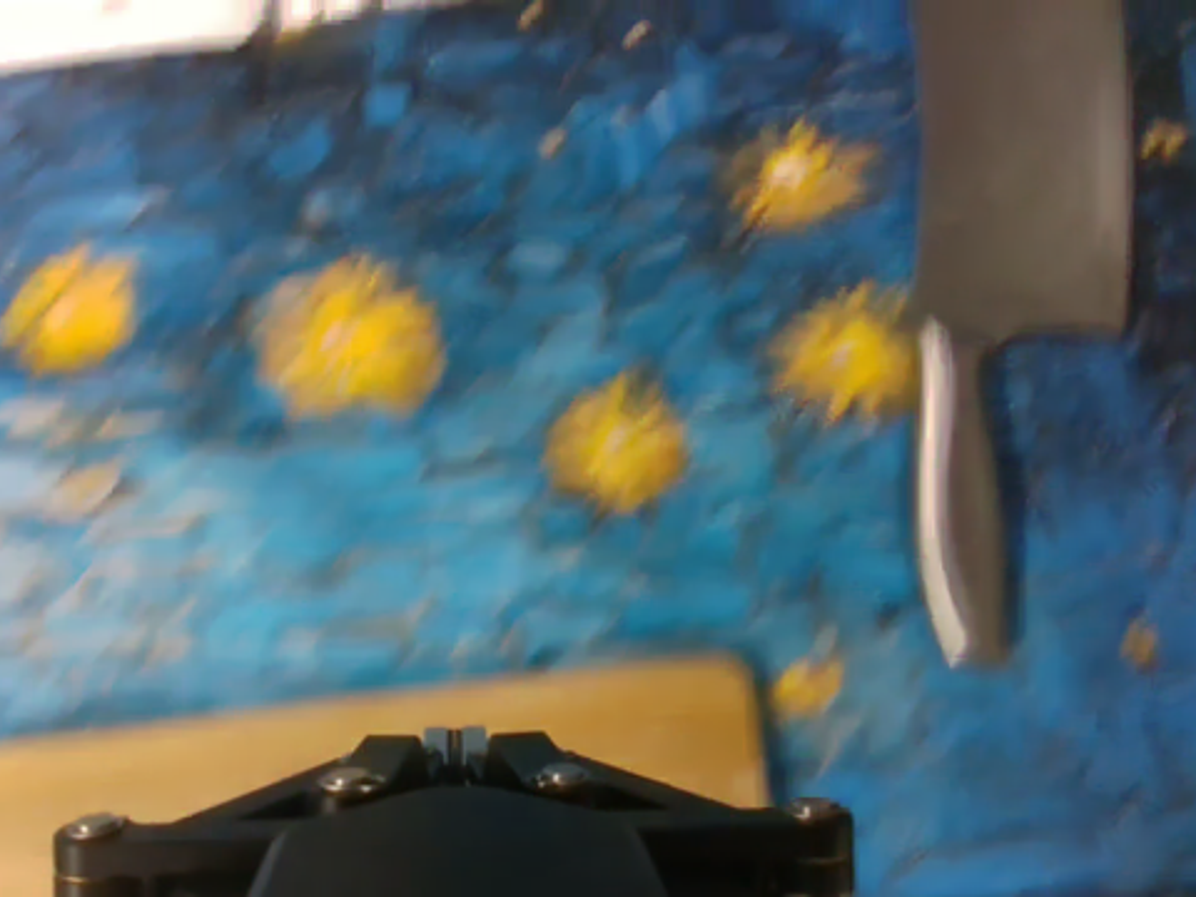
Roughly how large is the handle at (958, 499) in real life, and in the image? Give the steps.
True size ~ 12.0 cm
Edge pixels: (948, 328), (968, 664)
Size in pixels = sqrt((968 - 948)**2 + (664 - 328)**2) = 337 px
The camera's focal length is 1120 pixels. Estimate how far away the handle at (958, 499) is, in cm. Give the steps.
Distance from the camera = focal length * true size / size in pixels = 1120 * 12.0 / 337 = 39.9 cm
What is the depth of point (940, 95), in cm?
42.5
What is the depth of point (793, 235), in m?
0.424
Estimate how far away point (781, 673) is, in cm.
41.1
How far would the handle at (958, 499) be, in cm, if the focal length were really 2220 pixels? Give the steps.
Distance from the camera = focal length * true size / size in pixels = 2220 * 12.0 / 337 = 79.1 cm
